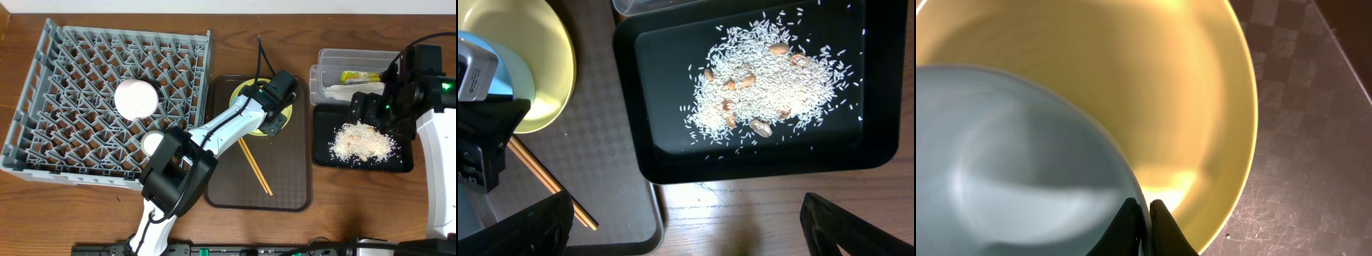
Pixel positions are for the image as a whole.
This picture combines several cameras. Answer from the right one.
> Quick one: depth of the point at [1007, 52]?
0.113 metres
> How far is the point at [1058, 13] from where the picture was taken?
0.108 metres
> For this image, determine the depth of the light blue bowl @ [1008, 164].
0.117 metres
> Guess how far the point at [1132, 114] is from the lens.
0.115 metres
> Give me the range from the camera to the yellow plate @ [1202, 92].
0.110 metres
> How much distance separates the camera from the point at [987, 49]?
0.113 metres
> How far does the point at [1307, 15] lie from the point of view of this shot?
0.107 metres
